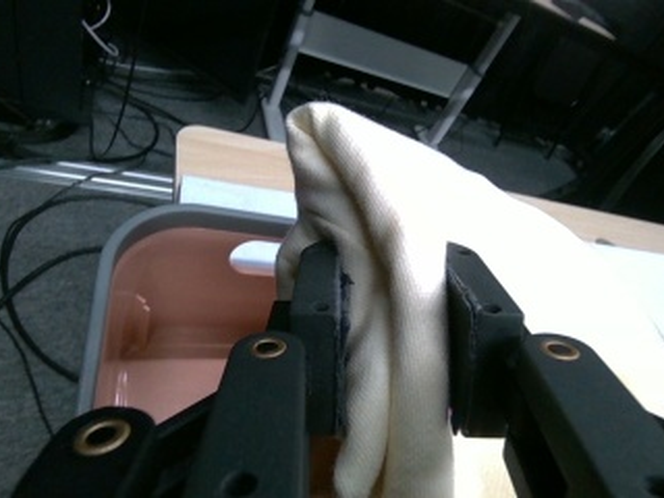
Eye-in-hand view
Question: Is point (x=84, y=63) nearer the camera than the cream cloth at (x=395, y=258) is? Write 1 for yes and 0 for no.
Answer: 0

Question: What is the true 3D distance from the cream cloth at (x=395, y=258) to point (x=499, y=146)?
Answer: Looks like 2.501m.

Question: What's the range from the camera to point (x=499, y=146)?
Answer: The camera is 2.364m from point (x=499, y=146).

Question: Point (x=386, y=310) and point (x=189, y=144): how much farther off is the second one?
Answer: by 0.314m

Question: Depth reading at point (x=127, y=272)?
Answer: Its depth is about 0.193m.

